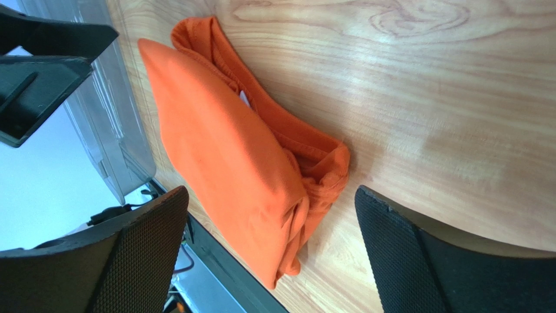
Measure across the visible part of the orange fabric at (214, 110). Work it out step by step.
Actual size ≈ 21.1 cm
Edges: (155, 42), (315, 227)
Apparent size = √((315 - 155)² + (227 - 42)²) = 245 px
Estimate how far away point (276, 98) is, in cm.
23.2
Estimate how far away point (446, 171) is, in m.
0.151
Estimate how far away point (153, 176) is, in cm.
60.4
